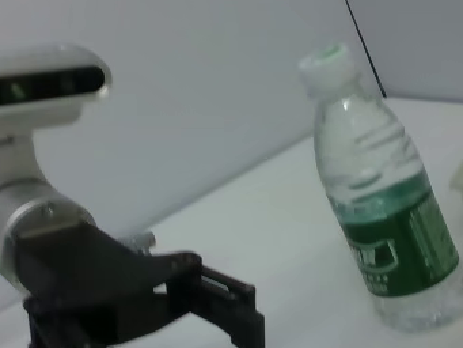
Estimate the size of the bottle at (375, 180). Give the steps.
True size ≈ 18.0 cm
Edges: (320, 51), (437, 325)
Size in the image = sqrt((437 - 320)^2 + (325 - 51)^2) = 298 px
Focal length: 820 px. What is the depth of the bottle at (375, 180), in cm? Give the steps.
Depth = focal length * true size / size in the image = 820 * 18.0 / 298 = 49.5 cm
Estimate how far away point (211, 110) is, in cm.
93.2
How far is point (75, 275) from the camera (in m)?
0.407
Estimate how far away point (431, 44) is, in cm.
85.6
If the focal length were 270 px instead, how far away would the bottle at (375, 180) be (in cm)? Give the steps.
Depth = focal length * true size / size in the image = 270 * 18.0 / 298 = 16.3 cm
